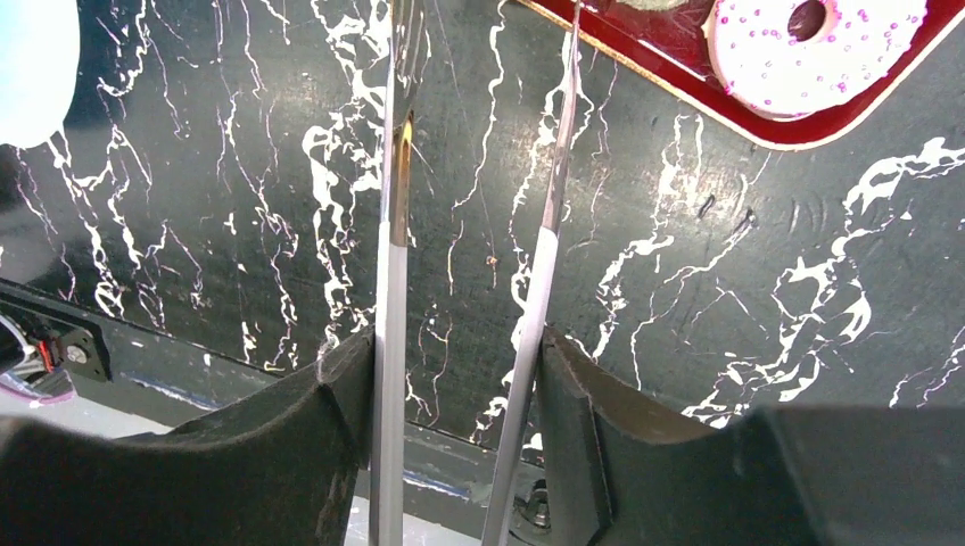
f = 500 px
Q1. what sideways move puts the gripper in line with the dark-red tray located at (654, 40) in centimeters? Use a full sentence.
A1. The TCP must translate sideways to align with the dark-red tray, by 8.5 cm to the right.

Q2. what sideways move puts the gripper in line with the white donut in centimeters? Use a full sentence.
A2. The TCP must translate sideways to align with the white donut, by 12.4 cm to the right.

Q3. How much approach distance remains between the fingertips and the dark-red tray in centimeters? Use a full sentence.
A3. The remaining forward travel before the fingers are even with the dark-red tray is 13.5 cm.

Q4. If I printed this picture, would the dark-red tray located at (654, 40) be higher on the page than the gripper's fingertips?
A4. Yes.

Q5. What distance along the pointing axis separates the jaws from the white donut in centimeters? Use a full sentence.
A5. Along where the gripper points, the separation between its tips and the white donut is 9.2 cm.

